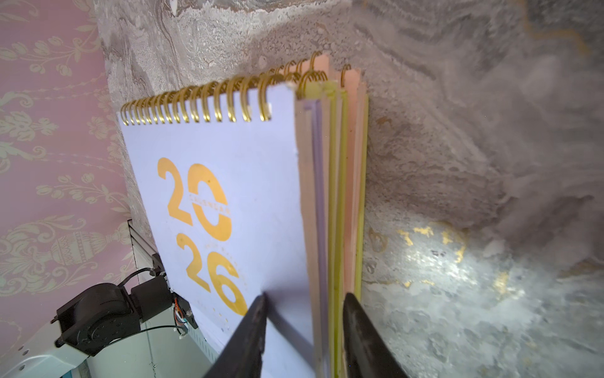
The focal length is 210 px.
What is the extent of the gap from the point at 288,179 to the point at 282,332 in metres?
0.069

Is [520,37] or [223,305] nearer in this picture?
[520,37]

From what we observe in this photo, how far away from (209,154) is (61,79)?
0.672m

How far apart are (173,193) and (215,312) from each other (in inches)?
3.10

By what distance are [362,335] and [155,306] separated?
0.461 m

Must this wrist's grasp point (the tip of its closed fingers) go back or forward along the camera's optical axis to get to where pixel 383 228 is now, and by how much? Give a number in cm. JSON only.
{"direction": "forward", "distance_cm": 4.9}

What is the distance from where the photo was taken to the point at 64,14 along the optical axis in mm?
469

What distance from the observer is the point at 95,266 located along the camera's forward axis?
581 mm

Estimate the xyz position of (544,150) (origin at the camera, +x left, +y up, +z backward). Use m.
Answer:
(-0.107, 0.014, -0.093)

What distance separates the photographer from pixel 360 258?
6.15 inches

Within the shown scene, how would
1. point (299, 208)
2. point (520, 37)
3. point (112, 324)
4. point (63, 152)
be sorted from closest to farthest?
point (299, 208), point (520, 37), point (112, 324), point (63, 152)

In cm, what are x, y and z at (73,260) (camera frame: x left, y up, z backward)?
(59.0, -18.2, -54.6)

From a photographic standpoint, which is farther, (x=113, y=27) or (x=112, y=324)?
(x=113, y=27)

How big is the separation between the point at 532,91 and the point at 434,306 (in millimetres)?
117

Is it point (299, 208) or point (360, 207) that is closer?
point (299, 208)

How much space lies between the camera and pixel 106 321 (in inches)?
12.58

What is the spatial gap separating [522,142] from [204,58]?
0.278 meters

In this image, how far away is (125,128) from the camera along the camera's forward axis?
0.454 feet

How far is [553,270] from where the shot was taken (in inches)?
3.85

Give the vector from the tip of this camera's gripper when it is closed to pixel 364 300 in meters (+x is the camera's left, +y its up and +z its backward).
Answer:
(-0.047, -0.032, -0.068)

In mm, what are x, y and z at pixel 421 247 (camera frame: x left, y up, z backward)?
(-74, -36, -132)

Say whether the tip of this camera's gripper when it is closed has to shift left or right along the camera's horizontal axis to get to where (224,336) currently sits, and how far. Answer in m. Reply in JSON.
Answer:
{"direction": "left", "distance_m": 0.053}

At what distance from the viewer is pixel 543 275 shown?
100mm

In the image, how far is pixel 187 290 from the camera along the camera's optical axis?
164 millimetres

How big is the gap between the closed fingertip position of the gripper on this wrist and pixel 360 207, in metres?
0.074

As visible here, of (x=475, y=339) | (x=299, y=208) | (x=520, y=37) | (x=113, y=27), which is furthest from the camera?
(x=113, y=27)

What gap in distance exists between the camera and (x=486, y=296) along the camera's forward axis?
11.5 cm
